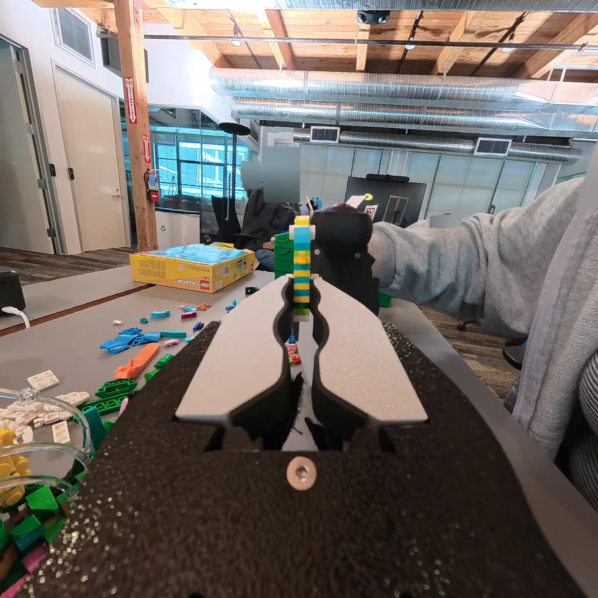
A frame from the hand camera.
Prompt: Between pixel (508, 426) and the grey sleeve seen at (469, 259), how much farther out is the latter, in inches? No need to be exact. Digits only.
Response: 4

Prompt: which is nearer, the striped lego fish seen at (301, 259) or the yellow lego box seen at (191, 267)
Response: striped lego fish

Prompt: So which is further, pixel (453, 102) or pixel (410, 281)?
Response: pixel (453, 102)

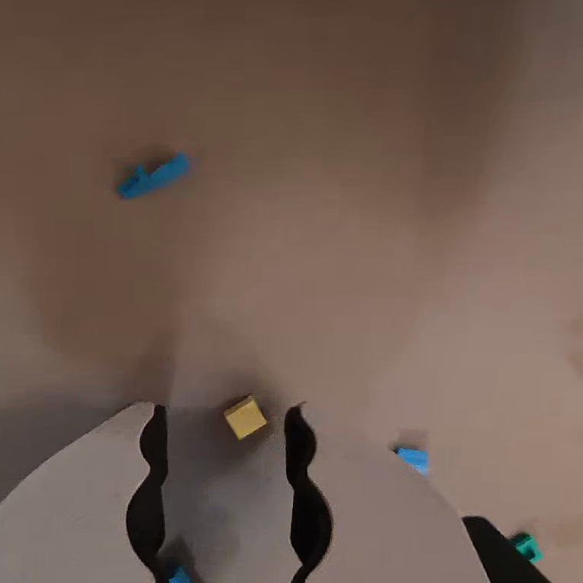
Prompt: which is nearer, pixel (66, 332) or pixel (531, 515)
Response: pixel (66, 332)

Prompt: So which is further, pixel (328, 136) or pixel (41, 473)?
Response: pixel (328, 136)

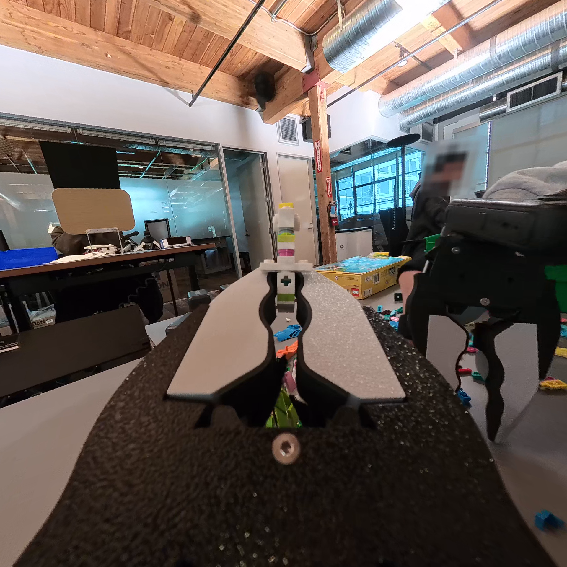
Prompt: which is nearer, pixel (106, 142) or pixel (440, 274)
Response: pixel (440, 274)

Prompt: So which is further, the yellow lego box seen at (362, 276) or pixel (76, 355)?
Response: yellow lego box seen at (362, 276)

